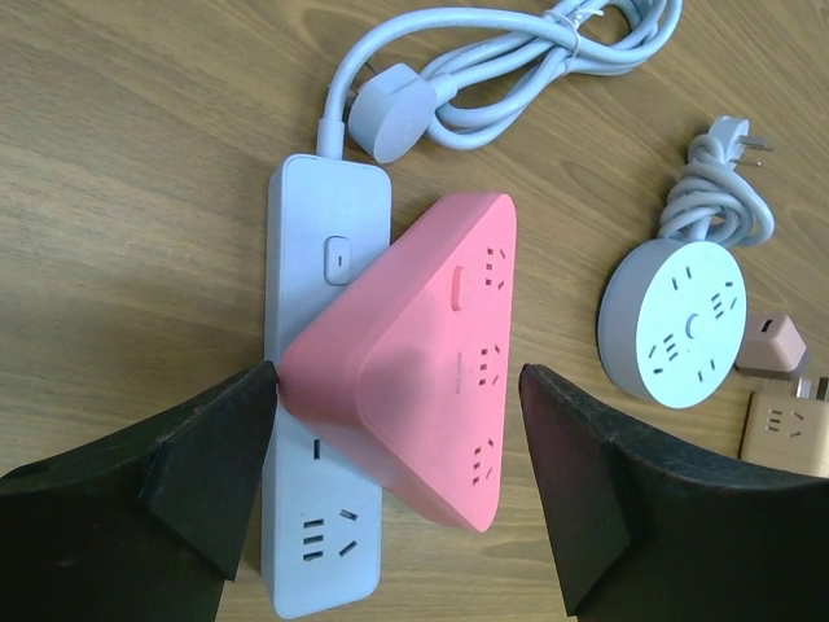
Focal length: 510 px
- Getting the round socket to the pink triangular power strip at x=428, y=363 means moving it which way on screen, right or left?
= left
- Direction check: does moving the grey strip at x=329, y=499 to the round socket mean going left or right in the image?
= right
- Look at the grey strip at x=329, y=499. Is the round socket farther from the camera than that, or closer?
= farther
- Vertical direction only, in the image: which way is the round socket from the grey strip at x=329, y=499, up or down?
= up
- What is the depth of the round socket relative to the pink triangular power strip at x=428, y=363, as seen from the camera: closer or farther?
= farther
